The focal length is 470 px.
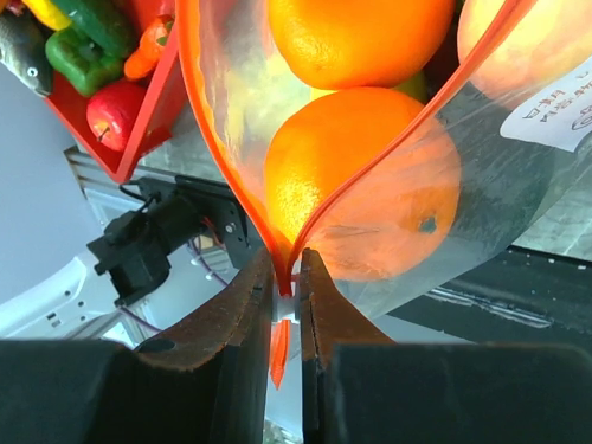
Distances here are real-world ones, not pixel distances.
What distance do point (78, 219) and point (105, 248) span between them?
13.58 inches

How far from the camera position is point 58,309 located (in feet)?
1.584

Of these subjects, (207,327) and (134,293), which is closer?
(207,327)

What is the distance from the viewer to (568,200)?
323 millimetres

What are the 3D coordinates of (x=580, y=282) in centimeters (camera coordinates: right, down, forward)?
(21.7, 4.6, 35.0)

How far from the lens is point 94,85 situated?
50.7 centimetres

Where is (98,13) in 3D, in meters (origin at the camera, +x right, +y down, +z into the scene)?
(-0.197, -0.208, 0.454)

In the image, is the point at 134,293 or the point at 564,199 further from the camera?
the point at 134,293

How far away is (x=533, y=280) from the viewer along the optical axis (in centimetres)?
37.3

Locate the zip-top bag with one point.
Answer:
(508, 181)

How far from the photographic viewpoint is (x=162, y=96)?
1.381 feet

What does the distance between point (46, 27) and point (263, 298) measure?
0.554 m

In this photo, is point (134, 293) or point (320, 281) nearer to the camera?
point (320, 281)

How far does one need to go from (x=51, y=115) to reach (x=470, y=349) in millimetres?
837

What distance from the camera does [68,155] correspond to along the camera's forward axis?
0.775 m

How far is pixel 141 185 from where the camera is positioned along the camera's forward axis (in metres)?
0.663

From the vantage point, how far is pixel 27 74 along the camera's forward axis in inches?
19.99
